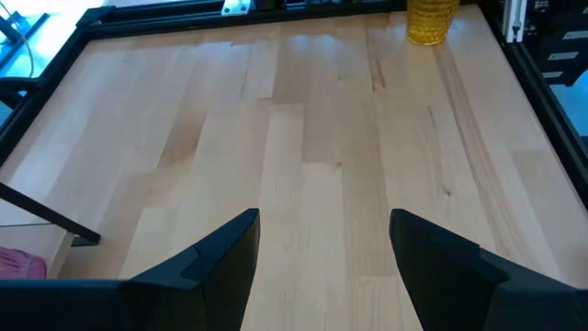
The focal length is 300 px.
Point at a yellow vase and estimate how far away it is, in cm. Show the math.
Pixel: (429, 18)
Edges: (407, 22), (450, 22)
Span in pixels = 450 - 407 = 43 px
Physical span ≈ 6.0 cm
Distance = focal length × physical span / span in pixels = 300 × 6.0 / 43 = 41.9 cm
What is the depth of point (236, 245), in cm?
7.6
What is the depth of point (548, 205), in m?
0.295
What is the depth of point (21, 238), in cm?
29.2
